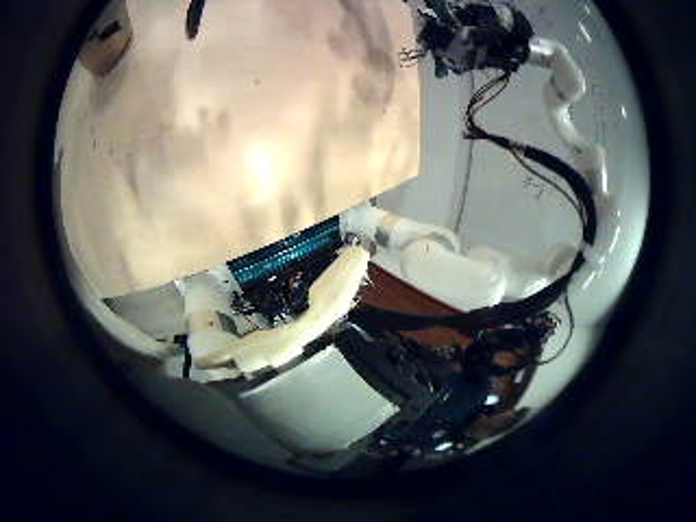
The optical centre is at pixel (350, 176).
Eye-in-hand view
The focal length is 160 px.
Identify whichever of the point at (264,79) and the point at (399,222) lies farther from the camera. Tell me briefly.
It would be the point at (399,222).
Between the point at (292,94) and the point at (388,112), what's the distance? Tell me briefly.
Around 31.3 cm.
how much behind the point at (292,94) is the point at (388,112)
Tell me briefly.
Close to 20.8 cm.
